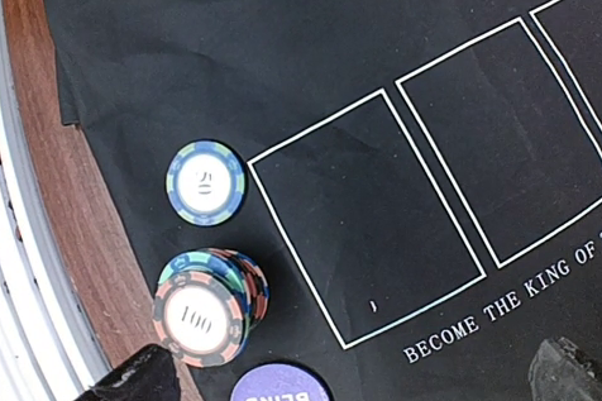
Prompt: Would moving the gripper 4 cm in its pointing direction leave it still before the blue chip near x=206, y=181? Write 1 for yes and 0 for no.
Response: 1

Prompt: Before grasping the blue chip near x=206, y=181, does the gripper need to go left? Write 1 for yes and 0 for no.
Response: 1

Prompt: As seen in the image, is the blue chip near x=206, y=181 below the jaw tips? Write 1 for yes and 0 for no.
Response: 0

